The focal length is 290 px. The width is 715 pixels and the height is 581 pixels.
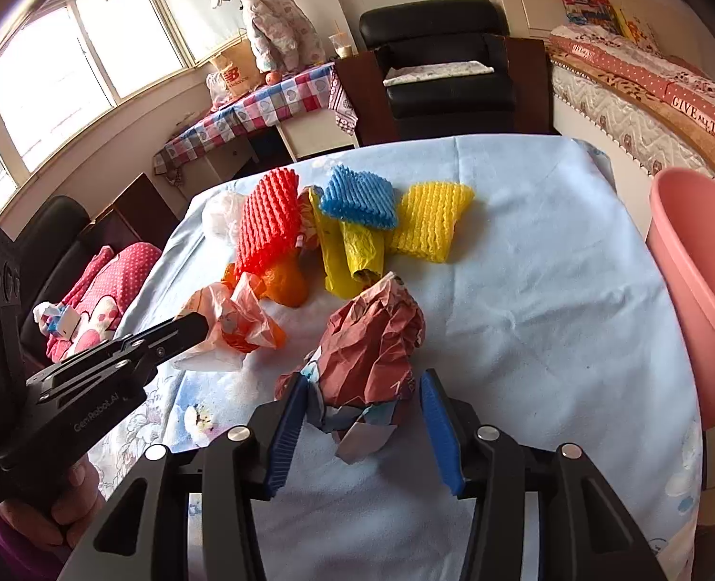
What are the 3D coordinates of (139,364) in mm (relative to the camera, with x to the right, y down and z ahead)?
(-101, 33, 105)

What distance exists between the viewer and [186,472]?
0.197 feet

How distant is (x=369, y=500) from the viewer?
0.110m

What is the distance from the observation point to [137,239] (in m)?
0.792

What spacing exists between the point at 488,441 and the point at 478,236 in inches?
6.15

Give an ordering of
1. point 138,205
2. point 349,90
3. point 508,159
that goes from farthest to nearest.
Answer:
point 349,90 → point 138,205 → point 508,159

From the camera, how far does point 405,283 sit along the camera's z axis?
0.612ft

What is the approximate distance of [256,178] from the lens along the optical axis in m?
0.359

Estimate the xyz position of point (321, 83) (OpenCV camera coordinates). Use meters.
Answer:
(-0.165, -0.943, 1.090)

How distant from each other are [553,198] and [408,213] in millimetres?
124

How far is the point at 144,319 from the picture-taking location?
27.0cm

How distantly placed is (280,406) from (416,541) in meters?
0.086

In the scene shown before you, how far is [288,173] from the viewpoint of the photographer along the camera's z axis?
0.745 ft

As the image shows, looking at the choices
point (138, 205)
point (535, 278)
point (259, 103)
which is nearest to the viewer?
point (535, 278)

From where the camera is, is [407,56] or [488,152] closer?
[488,152]

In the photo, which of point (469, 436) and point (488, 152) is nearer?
point (469, 436)

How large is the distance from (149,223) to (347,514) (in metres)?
1.075

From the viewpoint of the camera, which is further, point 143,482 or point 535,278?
point 535,278

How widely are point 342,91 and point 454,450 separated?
1.379 meters

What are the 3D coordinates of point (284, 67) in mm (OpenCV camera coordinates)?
(-427, -1291, 1302)

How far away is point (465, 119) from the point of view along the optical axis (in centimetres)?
106.1

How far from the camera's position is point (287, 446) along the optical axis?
83mm

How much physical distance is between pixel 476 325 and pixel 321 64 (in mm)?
1689
